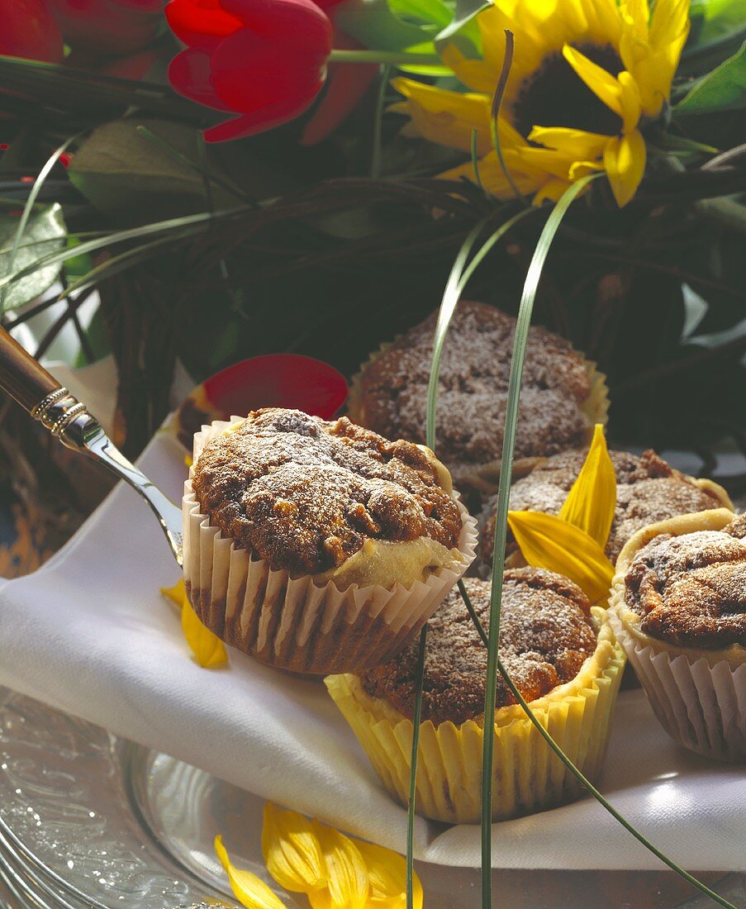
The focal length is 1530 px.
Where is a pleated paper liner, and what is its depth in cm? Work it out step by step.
Position in the image: (512, 744)
Endpoints: (373, 763), (608, 725)
Size in pixels = √((608 − 373)² + (763 − 725)²) = 238 px
Actual size ≈ 5.9 cm
Depth = focal length × actual size ÷ size in pixels = 1530 × 5.9 ÷ 238 = 37.9 cm
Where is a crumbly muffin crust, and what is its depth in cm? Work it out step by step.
Position in the image: (319, 489)
Endpoints: (193, 474), (457, 507)
Size in pixels = √((457 − 193)² + (507 − 474)²) = 266 px
Actual size ≈ 6.2 cm
Depth = focal length × actual size ÷ size in pixels = 1530 × 6.2 ÷ 266 = 35.7 cm
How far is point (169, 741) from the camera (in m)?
0.40
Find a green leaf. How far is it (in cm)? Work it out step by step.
Position in the image: (143, 172)
Endpoints: (73, 159), (234, 196)
Size in pixels = √((234 − 73)² + (196 − 159)²) = 165 px
Actual size ≈ 5.2 cm
Depth = focal length × actual size ÷ size in pixels = 1530 × 5.2 ÷ 165 = 48.2 cm
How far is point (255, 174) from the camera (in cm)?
49.8
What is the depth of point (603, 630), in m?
0.39
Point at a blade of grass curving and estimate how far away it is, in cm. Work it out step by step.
Position in the image: (439, 343)
Endpoints: (406, 905), (477, 223)
Size in pixels = √((477 − 406)² + (905 − 223)²) = 686 px
Actual size ≈ 17.4 cm
Depth = focal length × actual size ÷ size in pixels = 1530 × 17.4 ÷ 686 = 38.8 cm
